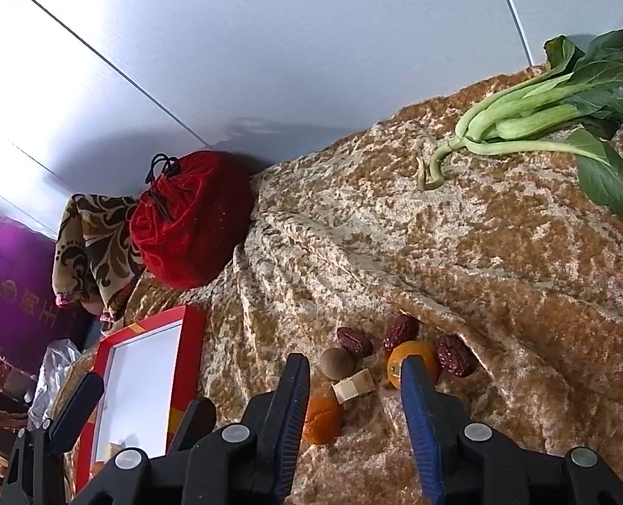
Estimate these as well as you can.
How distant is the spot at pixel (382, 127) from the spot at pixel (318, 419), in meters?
0.278 meters

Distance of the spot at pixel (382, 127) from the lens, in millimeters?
350 millimeters

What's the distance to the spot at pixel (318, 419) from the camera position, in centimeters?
22.4 centimeters

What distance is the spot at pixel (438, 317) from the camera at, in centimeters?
21.0 centimeters

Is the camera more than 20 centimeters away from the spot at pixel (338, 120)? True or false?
true

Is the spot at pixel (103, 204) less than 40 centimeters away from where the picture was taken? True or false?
false

